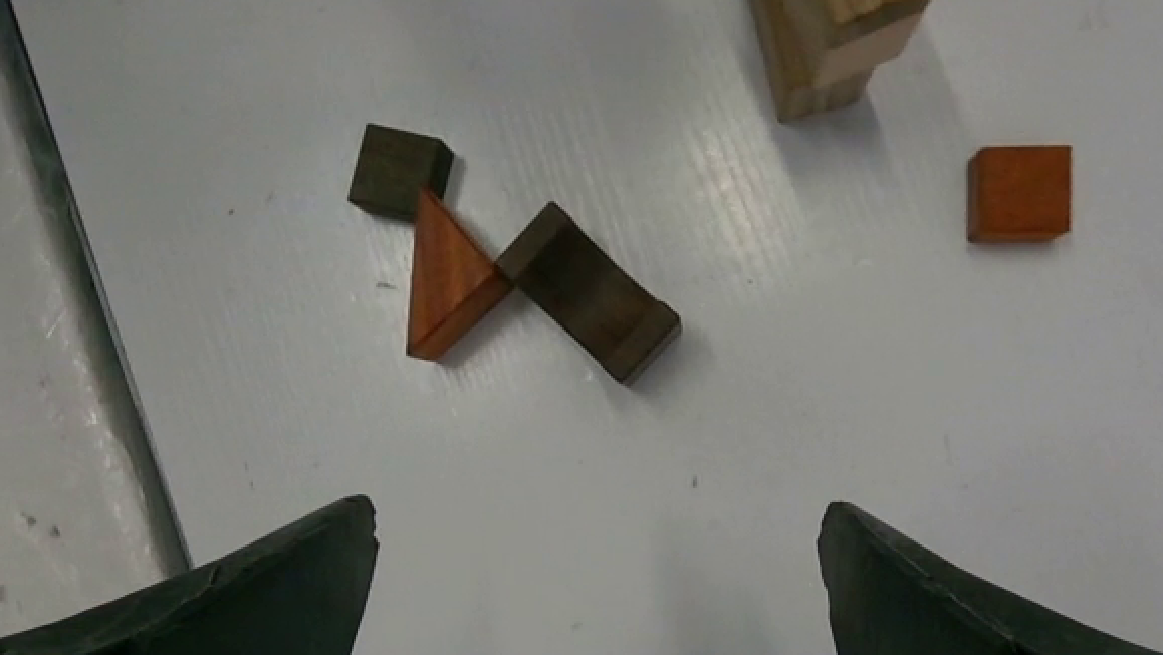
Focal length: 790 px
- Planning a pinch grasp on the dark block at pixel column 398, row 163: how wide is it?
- Something like 3.1 centimeters.
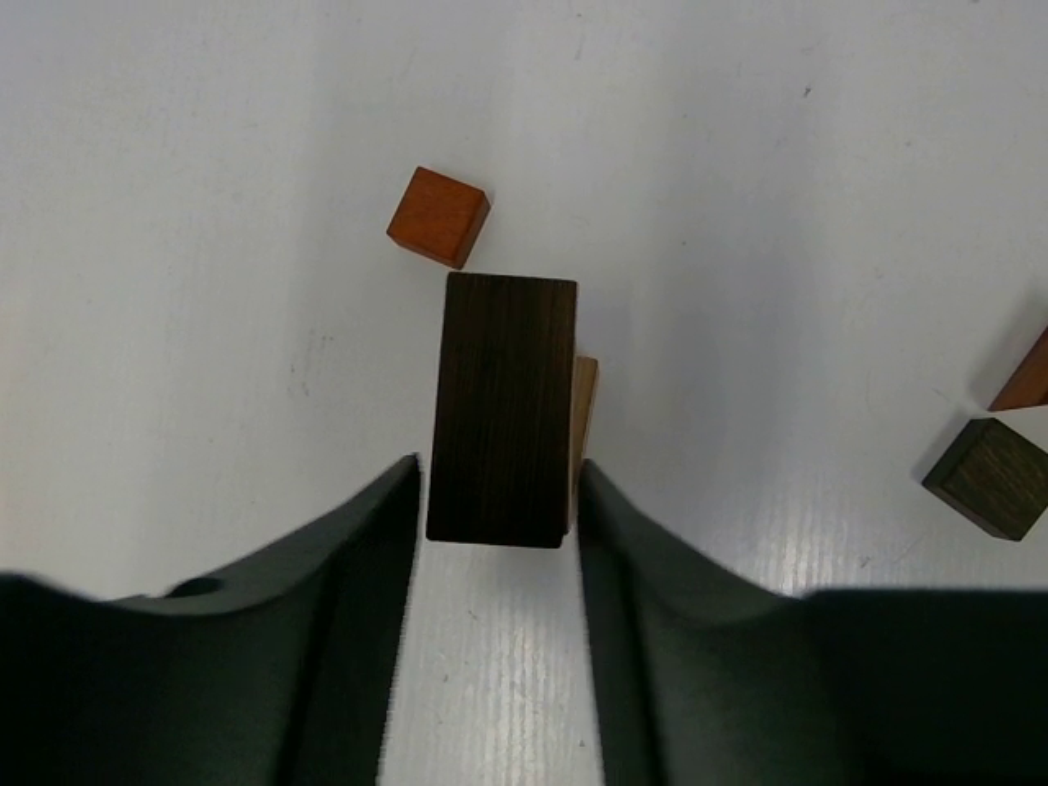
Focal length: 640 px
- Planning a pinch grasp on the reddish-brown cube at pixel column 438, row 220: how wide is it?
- Something like 3.2 centimeters.
